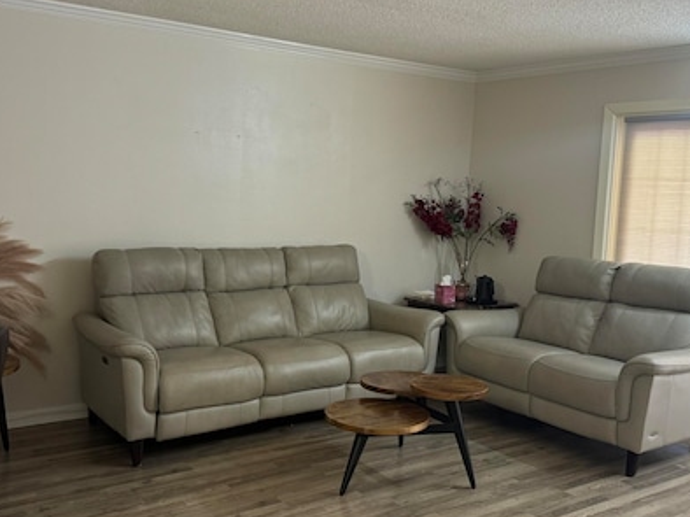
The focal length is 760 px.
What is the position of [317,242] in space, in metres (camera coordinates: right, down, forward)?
(-0.20, -0.11, 5.56)

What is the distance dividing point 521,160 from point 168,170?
270cm

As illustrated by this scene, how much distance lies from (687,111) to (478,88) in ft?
6.08

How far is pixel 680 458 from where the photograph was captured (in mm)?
4292

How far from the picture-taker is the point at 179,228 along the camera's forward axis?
16.1 feet

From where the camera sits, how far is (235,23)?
465 cm

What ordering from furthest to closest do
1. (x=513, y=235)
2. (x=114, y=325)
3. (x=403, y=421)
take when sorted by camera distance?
(x=513, y=235)
(x=114, y=325)
(x=403, y=421)

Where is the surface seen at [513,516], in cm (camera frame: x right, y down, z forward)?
(77, 117, 346)

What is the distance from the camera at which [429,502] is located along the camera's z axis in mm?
3564

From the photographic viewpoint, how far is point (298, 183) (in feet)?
17.7

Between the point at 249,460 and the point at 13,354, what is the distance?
140 centimetres

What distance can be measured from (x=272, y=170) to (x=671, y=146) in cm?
267

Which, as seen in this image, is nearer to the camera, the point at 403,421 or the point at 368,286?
the point at 403,421

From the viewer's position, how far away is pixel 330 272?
5294 millimetres

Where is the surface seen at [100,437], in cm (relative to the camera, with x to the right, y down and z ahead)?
(-136, 100, 426)

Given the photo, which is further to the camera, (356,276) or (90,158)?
(356,276)

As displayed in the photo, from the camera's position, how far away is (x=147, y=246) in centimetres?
479

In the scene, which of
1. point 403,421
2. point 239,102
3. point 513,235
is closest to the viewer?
point 403,421

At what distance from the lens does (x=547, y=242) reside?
18.8 feet

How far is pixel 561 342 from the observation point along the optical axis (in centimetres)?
491

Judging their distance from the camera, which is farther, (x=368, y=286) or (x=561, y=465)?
(x=368, y=286)

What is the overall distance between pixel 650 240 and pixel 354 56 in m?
2.44

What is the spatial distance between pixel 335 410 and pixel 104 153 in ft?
7.06
